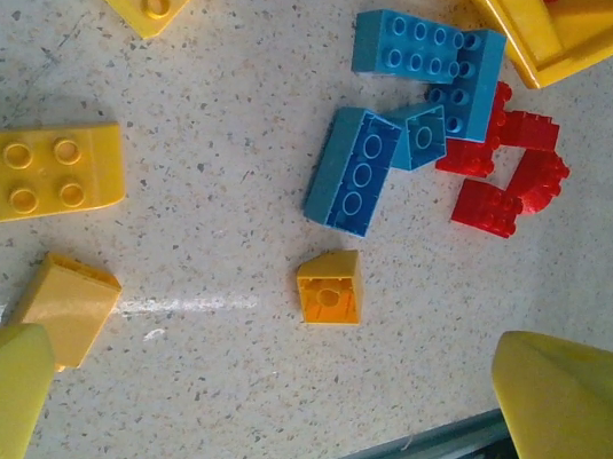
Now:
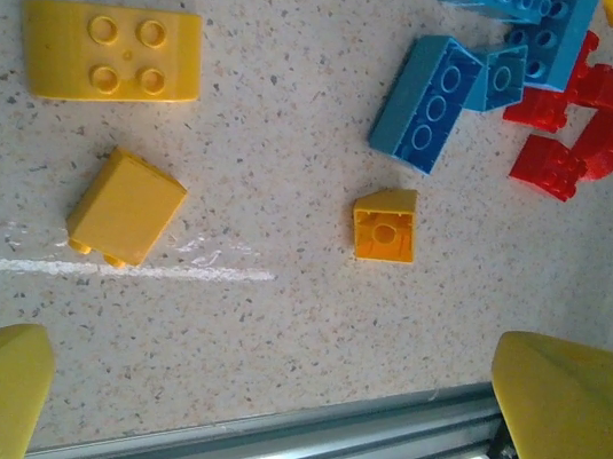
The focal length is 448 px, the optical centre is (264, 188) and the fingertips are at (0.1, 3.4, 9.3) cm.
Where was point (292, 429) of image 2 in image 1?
out of view
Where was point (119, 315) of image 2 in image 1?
[67, 414]
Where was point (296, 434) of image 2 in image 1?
out of view
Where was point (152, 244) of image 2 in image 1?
[93, 342]
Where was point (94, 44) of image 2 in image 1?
[9, 169]
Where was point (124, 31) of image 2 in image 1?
[37, 153]
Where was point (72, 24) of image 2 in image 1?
out of view
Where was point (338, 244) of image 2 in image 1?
[286, 311]
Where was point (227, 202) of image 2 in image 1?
[167, 287]
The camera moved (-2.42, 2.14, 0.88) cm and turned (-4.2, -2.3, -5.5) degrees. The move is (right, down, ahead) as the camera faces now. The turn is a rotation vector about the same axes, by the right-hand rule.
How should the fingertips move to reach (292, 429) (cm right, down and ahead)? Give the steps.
In image 1: out of view, so can't triangulate
Estimated depth ≈ 28.9 cm
Right of the camera ≈ 1.8 cm
Down from the camera ≈ 15.8 cm
Offset = (right, down, depth) - fingertips = (1.8, 15.8, 28.9) - (0.1, 3.4, 9.3) = (1.7, 12.4, 19.6) cm
If I closed now, would that point be between the fingertips? no
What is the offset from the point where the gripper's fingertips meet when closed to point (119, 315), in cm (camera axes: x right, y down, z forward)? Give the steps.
In image 1: (67, 414)
Lens distortion: small
With the camera's turn undone = (67, 414) rotated by (4.2, 2.3, 5.5) degrees = (76, 353)
Parallax in x = 76 - 119 = -43 px
Pixels from centre = 76 - 264 = -188 px
Depth = (focal length · move right - pixels from centre · move ahead) / parallax = (448 · (-2.42) - (-188) · 0.88) / (-43) = (-1084.16 - (-165.44)) / (-43) = -918.72 / (-43) = 21.4 cm
Right of the camera = (x - centre x) · depth / focal length = (119 - 264) · 21.4 / 448 = -6.9 cm
Down from the camera = (y - centre y) · depth / focal length = (315 - 188) · 21.4 / 448 = 6.1 cm
Offset = (right, down, depth) - fingertips = (-6.9, 6.1, 21.4) - (0.1, 3.4, 9.3) = (-7.0, 2.7, 12.1) cm
If I closed now, would that point be between the fingertips? no
